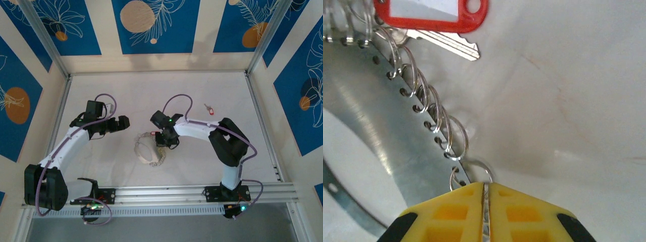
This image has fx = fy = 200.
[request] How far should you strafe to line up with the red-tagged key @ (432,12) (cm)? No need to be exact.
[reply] left 2 cm
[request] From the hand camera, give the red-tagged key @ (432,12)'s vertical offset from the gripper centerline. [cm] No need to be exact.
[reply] up 8 cm
